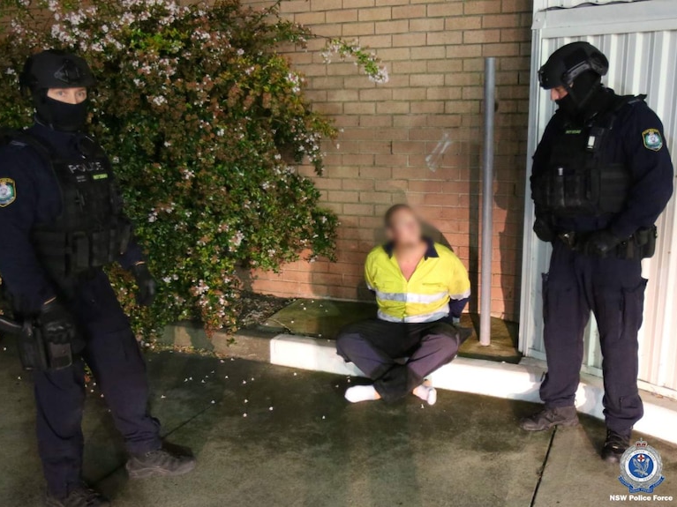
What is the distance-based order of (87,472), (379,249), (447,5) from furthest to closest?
1. (447,5)
2. (379,249)
3. (87,472)

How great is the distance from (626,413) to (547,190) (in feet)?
3.60

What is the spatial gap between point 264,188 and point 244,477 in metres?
2.00

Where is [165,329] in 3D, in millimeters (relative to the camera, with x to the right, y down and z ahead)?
(-1246, 547, 4921)

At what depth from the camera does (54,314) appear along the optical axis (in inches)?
107

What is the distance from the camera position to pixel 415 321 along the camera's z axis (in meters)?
3.92

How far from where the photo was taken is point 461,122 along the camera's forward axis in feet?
15.6

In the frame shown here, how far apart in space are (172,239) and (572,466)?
2656 mm

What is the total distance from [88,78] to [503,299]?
10.5 feet

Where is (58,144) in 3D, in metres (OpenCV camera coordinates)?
(-1.17, -0.46, 2.85)

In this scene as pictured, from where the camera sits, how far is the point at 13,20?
4.47 m

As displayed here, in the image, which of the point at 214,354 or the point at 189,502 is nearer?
the point at 189,502

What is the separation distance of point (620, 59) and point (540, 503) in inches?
86.8

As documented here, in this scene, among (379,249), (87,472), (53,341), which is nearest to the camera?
(53,341)

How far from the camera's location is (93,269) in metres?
2.98

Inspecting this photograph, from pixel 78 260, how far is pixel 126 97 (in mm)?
1676

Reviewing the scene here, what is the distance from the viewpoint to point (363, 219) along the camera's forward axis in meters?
5.23

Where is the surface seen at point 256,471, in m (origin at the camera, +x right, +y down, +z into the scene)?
(-0.39, 1.04, 3.26)

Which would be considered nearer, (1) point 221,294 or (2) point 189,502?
(2) point 189,502

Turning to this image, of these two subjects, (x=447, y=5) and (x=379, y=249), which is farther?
(x=447, y=5)

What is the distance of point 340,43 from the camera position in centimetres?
470

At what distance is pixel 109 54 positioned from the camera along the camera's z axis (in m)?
4.21

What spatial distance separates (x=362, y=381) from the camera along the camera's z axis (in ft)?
13.8
